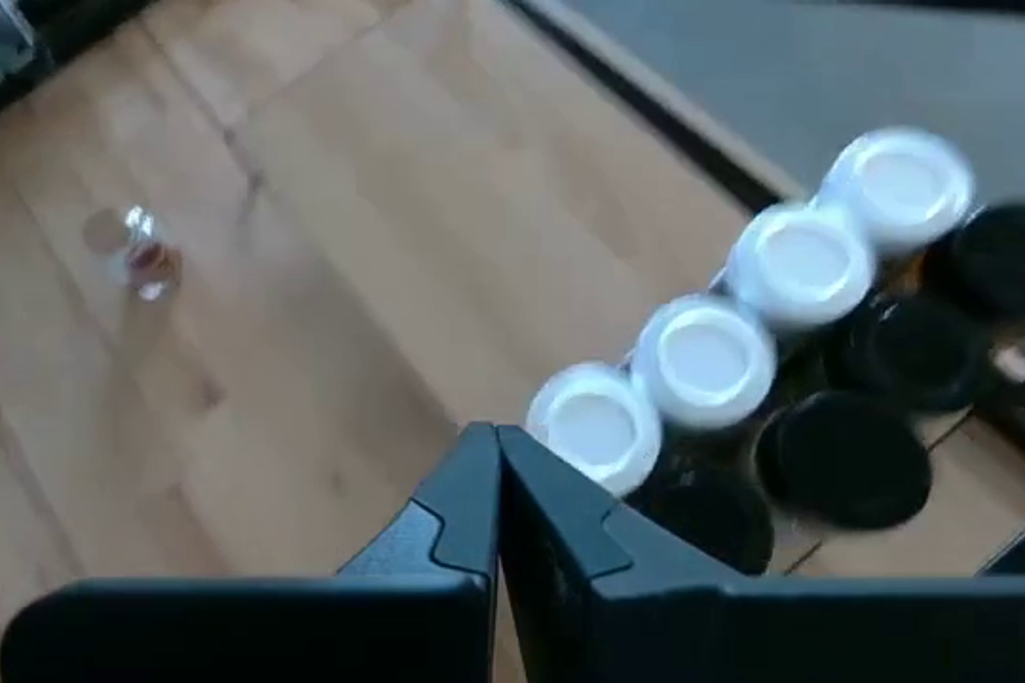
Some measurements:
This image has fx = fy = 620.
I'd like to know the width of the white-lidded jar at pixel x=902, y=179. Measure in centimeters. 4.5
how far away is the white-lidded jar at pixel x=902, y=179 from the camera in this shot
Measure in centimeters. 21.8
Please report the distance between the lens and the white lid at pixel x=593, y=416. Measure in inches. 8.2
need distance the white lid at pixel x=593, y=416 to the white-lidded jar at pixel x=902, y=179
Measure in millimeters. 142
